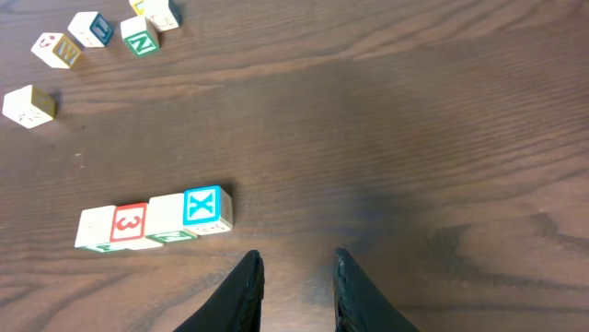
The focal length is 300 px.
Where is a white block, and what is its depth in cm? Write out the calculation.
Position in the image: (164, 17)
Endpoints: (145, 16), (180, 16)
Span in the image = 180 - 145 = 35 px
True span ~ 4.2 cm
Distance from the camera = focal length * true span / span in the image = 300 * 4.2 / 35 = 36.0 cm
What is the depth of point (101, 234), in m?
0.23
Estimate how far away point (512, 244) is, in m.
0.21
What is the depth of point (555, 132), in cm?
24.2
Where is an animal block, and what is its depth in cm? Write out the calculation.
Position in the image: (29, 106)
Endpoints: (19, 124), (38, 90)
Span in the image = sqrt((38 - 19)**2 + (124 - 90)**2) = 39 px
True span ~ 4.2 cm
Distance from the camera = focal length * true span / span in the image = 300 * 4.2 / 39 = 32.3 cm
